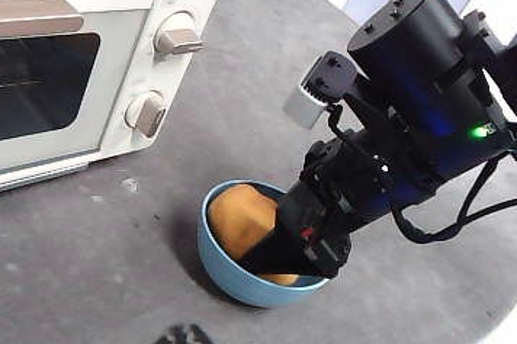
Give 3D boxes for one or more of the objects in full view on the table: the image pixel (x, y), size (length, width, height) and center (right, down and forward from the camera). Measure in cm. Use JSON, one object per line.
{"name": "blue bowl", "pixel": [227, 275], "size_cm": [10.5, 5.4, 5.0], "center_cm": [-1.8, 8.5, 53.0]}

